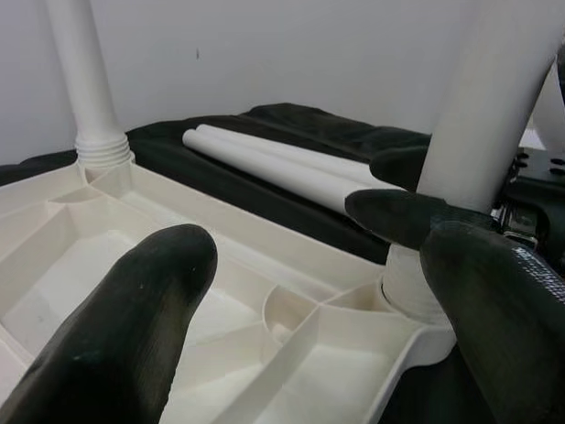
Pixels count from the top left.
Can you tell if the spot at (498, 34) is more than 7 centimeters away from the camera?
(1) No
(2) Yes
(2)
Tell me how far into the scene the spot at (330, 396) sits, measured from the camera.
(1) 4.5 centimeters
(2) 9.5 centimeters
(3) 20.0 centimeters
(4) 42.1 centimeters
(3)
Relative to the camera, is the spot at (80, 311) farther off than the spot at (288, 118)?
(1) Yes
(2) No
(2)
